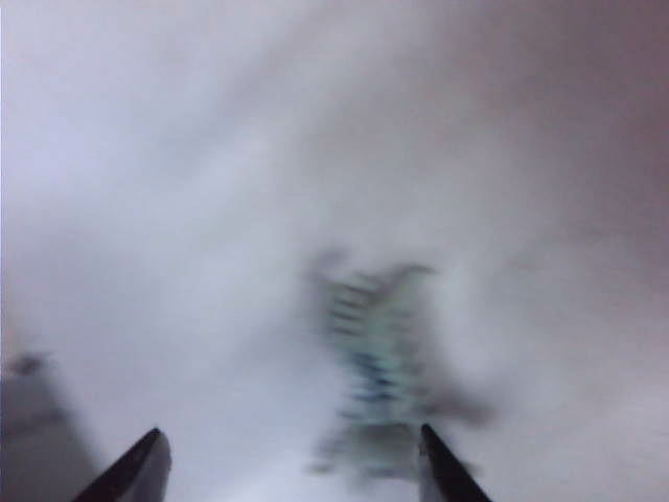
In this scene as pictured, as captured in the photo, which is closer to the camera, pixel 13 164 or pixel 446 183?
pixel 446 183

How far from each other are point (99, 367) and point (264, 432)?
0.180ft

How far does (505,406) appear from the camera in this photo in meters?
0.127

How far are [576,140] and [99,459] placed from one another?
16.5cm

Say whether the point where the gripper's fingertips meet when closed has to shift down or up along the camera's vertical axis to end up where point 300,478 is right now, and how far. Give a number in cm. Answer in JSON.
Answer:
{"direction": "down", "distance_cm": 2.8}

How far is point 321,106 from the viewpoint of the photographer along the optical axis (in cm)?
13.6

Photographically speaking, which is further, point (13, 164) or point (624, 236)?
point (13, 164)

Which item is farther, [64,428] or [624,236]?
[64,428]

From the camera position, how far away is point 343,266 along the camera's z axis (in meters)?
0.135

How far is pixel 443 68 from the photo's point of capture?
0.430ft

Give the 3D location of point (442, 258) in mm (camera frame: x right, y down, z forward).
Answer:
(28, 3, 130)

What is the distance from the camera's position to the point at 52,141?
0.150 meters

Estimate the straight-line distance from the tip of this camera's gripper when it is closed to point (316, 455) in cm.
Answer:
4.5

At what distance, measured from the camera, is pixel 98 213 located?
14.7 cm

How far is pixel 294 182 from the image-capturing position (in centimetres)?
13.7

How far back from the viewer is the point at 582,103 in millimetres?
125

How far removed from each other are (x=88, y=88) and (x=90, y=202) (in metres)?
0.036

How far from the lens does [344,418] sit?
0.439 feet

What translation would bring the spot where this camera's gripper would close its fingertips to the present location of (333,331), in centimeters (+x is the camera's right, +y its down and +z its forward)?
(0.7, -1.4, 3.9)

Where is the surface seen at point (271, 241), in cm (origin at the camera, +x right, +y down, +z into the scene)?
(-2.0, -0.2, 13.8)

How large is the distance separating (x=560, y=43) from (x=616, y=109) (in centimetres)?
2.3

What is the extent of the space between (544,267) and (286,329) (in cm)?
7.2

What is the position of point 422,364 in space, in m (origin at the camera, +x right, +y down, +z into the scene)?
(0.023, 0.032, 0.131)

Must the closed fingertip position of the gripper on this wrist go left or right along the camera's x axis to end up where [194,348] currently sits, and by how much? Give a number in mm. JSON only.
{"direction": "left", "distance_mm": 34}
